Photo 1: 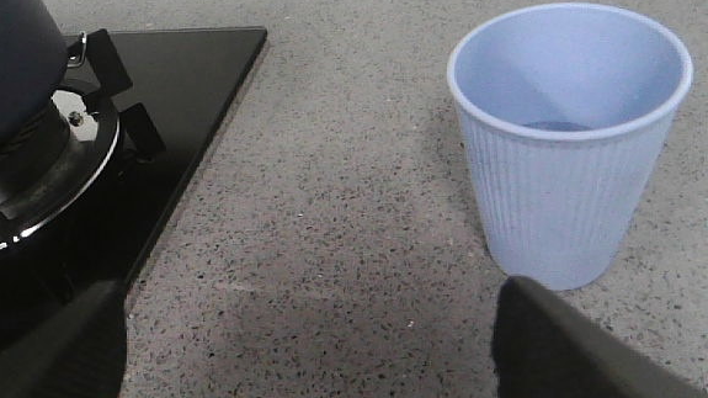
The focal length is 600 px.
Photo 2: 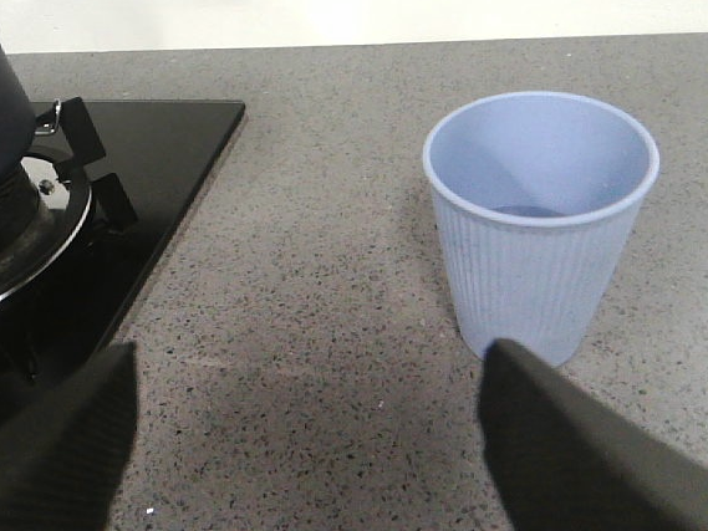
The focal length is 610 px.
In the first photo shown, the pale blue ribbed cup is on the right.
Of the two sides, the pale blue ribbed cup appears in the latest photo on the right.
